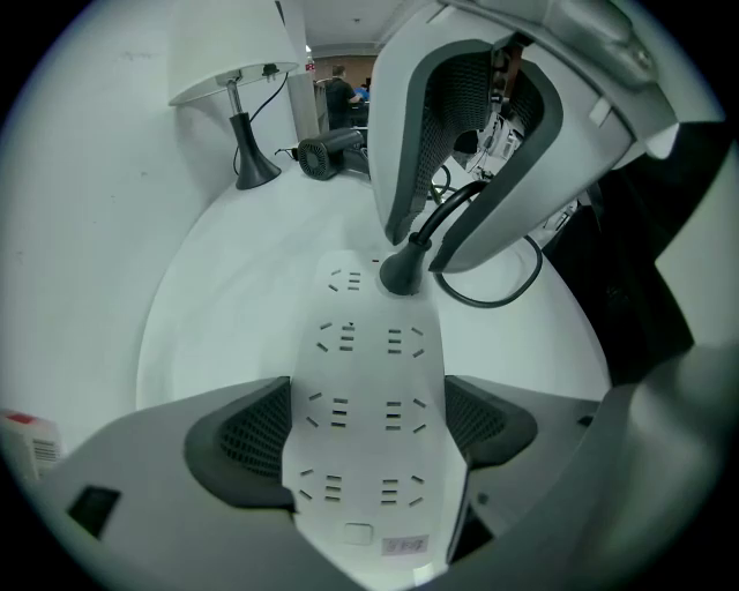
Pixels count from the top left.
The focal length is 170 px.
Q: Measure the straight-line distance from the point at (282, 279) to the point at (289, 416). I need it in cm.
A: roughly 12.2 cm
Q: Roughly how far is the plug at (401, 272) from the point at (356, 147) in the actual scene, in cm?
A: Approximately 28.2 cm.
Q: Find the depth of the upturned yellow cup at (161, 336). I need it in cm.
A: I don't see the upturned yellow cup anywhere in the frame.
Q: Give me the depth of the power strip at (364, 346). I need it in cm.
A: The camera is 9.6 cm from the power strip at (364, 346).
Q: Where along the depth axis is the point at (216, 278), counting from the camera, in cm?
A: The depth is 15.9 cm.
